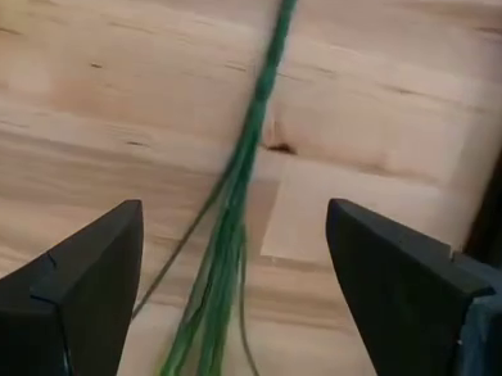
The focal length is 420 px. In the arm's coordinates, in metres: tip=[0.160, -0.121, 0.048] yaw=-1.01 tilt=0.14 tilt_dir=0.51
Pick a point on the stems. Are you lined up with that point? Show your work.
Stems: pixel (239, 209)
Going straight down, the gripper lands at: (227, 157)
Error right in the picture ≈ 0.005 m
Error up in the picture ≈ -0.022 m
Picture right, in the arm's axes = (cos(yaw), sin(yaw)) = (cos(-1.01), sin(-1.01)) = (0.532, -0.847)
Picture up, in the arm's axes = (-sin(yaw), cos(yaw)) = (0.847, 0.532)
Move = error right * picture right + error up * picture up = 0.005 * (0.532, -0.847) + (-0.022) * (0.847, 0.532) = (-0.016, -0.016) m
New position = tip + move = (0.160, -0.121) + (-0.016, -0.016) = (0.144, -0.137) m
Length of the move = sqrt((-0.016)^2 + (-0.016)^2) = 0.023 m
Lined up (within 0.02 m)? 0.023 >= 0.02, so no
